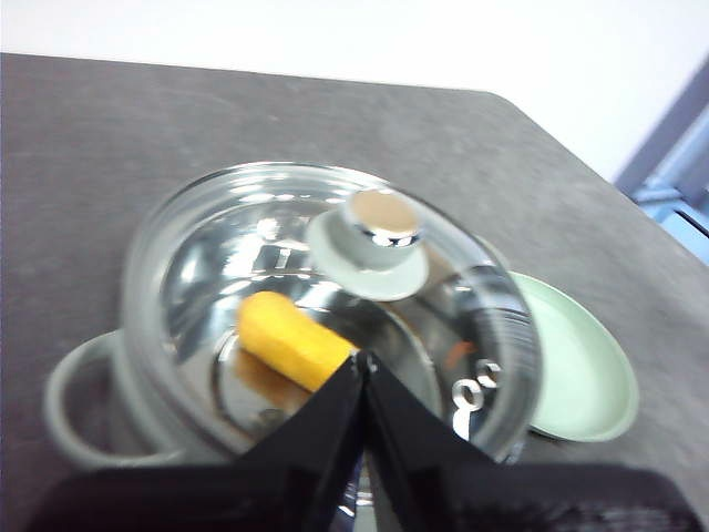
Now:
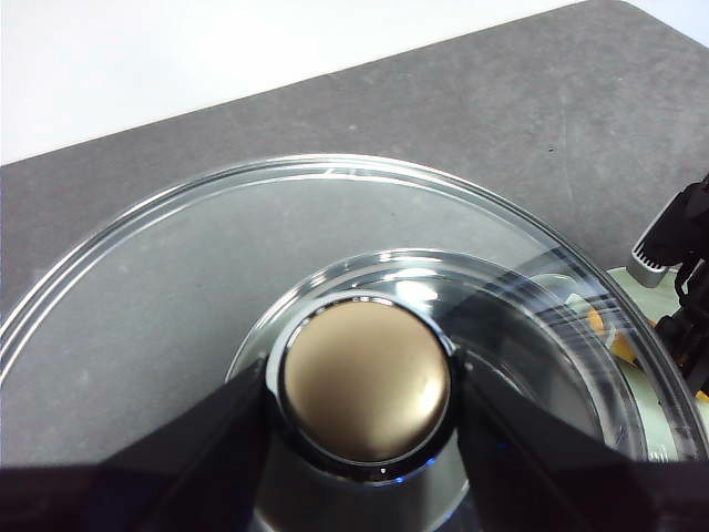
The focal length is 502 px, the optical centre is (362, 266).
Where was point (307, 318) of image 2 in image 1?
moved
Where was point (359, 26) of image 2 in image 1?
[295, 35]
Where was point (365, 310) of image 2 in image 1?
moved
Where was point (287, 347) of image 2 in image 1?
moved
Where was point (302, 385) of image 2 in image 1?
moved
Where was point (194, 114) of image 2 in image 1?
[109, 63]
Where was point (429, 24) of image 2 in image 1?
[355, 59]
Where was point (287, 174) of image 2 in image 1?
moved
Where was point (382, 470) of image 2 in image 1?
moved
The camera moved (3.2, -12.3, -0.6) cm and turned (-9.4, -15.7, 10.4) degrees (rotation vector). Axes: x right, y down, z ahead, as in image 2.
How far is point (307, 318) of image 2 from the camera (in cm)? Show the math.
Same point in image 1: it moved, so can't triangulate
Depth ≈ 10.9 cm
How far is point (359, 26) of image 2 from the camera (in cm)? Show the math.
Same point in image 1: (295, 35)
Lens distortion: small
Without the rotation = (295, 35) rotated by (9.4, 15.7, -10.4) degrees = (381, -66)
Shift in y = -66 - 26 = -92 px
Pixels from centre = -66 - 266 = -332 px
Depth = (focal length · move down - pixels from centre · move ahead) / shift = (502 · (-12.3) - (-332) · (-0.6)) / (-92) = (-6174.6 - 199.2) / (-92) = -6373.8 / (-92) = 69.3 cm
